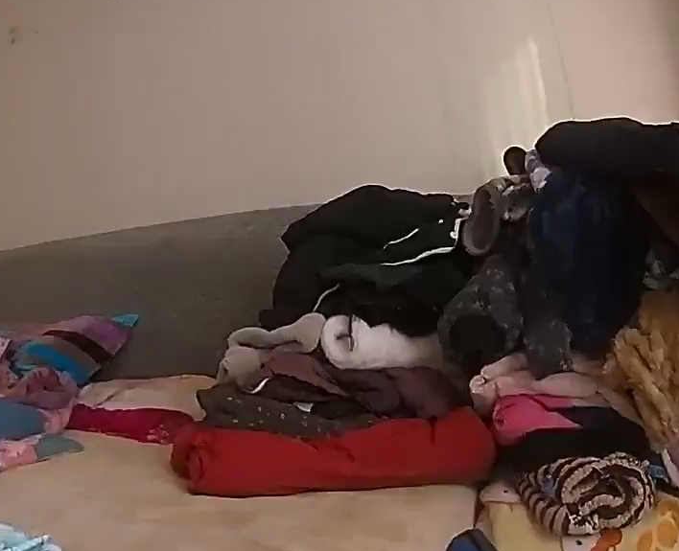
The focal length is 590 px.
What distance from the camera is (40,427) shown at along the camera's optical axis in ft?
3.808

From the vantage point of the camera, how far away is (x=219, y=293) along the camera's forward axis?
5.616 ft

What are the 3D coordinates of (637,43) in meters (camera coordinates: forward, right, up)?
(1.606, 0.981, 0.758)

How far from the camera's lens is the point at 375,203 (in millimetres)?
1336

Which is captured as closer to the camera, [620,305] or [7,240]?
[620,305]

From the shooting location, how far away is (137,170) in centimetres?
213.2

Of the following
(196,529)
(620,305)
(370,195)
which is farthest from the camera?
(370,195)

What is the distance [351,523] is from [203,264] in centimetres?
119.6

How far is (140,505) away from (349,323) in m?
0.511

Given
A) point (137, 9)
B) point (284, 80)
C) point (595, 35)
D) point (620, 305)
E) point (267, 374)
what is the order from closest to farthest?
point (620, 305)
point (267, 374)
point (595, 35)
point (284, 80)
point (137, 9)

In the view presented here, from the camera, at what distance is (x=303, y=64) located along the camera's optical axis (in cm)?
194.5

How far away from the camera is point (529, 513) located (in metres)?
0.822

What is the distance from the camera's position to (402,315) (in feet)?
3.519

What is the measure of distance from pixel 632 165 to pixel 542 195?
0.186 m

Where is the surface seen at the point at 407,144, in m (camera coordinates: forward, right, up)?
(1.817, 0.222, 0.412)

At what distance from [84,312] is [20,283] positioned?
40.6cm

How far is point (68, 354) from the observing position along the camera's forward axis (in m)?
1.625

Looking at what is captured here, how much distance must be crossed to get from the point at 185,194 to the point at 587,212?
1.504 meters

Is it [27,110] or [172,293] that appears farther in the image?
[27,110]

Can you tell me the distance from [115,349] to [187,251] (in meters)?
0.381

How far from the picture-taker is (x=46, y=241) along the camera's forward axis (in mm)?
2244

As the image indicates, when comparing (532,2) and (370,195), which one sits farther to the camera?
(532,2)

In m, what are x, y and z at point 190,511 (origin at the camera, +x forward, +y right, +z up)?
(0.767, -0.205, -0.334)
